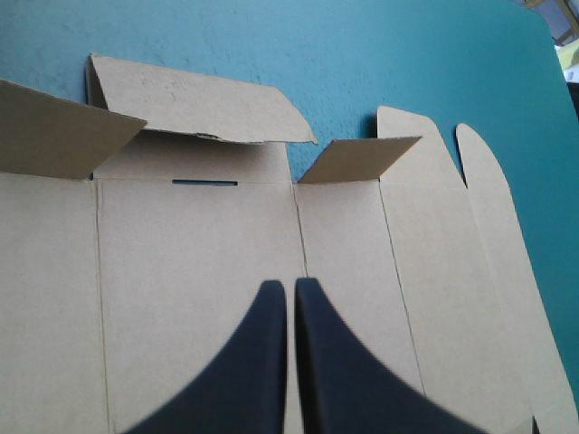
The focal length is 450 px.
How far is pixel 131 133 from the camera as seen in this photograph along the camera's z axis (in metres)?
0.288

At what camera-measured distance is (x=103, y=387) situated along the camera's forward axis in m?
0.303

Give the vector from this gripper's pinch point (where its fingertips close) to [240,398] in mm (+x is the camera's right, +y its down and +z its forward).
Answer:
(-8, -1, -53)

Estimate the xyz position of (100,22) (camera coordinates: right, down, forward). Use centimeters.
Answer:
(-15.5, -14.5, 37.8)

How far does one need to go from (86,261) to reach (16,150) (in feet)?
0.292

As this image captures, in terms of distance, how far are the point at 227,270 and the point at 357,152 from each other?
0.506 feet

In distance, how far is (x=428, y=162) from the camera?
1.810ft

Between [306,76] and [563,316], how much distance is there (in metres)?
0.473

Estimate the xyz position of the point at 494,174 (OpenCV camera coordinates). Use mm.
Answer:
(288, -27, 622)

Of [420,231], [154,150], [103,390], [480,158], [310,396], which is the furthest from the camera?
[480,158]

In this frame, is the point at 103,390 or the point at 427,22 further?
the point at 427,22

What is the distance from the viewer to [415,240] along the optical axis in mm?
500

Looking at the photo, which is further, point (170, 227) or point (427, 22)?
point (427, 22)

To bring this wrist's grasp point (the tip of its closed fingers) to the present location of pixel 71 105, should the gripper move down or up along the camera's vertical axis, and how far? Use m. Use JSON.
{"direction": "up", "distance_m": 0.081}

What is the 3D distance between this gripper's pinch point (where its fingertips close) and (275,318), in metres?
0.027

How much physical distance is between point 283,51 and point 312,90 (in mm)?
52

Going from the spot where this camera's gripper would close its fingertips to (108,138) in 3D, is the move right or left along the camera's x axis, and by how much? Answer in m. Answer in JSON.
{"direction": "left", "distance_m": 0.115}

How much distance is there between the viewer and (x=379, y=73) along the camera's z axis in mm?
554

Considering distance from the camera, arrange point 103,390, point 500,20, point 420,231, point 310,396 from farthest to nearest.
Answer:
point 500,20 → point 420,231 → point 103,390 → point 310,396

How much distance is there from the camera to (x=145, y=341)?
32.4cm

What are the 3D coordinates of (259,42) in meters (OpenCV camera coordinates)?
(-0.028, -0.159, 0.466)

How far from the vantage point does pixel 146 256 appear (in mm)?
342

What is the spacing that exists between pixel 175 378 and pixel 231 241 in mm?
113

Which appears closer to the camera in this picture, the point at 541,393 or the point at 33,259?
the point at 33,259

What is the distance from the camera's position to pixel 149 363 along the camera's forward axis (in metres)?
0.322

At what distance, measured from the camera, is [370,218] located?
47.3 cm

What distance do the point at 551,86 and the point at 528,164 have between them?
0.208 meters
